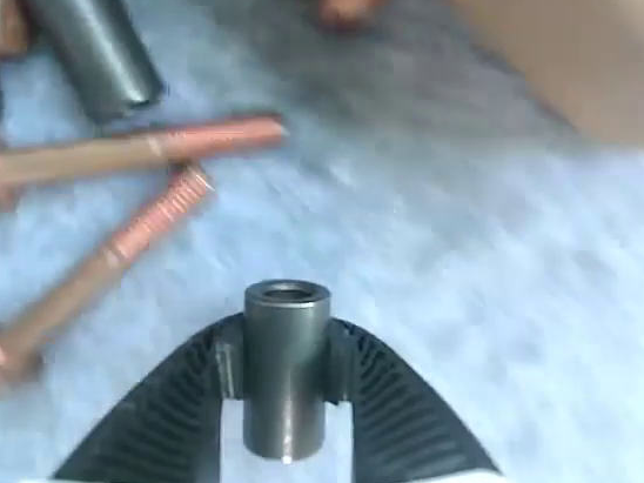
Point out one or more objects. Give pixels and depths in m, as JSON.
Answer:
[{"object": "dark sleeve", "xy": [284, 374], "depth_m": 0.112}]

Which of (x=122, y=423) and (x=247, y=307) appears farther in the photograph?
(x=247, y=307)

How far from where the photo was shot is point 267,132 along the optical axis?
0.133 metres

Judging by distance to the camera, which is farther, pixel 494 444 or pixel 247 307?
pixel 494 444

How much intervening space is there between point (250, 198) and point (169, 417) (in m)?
0.065

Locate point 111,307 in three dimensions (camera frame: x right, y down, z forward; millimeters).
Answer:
(-58, 18, 149)

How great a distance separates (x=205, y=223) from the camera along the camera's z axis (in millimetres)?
144

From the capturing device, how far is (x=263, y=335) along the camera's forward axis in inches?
4.38

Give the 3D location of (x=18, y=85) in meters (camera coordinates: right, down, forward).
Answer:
(-0.075, -0.039, 0.135)

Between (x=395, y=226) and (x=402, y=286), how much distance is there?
0.057 ft

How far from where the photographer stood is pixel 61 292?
138mm

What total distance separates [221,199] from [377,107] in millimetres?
48

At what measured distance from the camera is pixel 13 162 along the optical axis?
0.128 metres

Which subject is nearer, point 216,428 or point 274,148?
point 216,428

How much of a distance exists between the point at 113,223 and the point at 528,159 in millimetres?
112

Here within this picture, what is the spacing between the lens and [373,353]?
0.112 meters

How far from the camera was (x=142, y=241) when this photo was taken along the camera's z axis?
136mm

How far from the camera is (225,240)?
0.145 metres
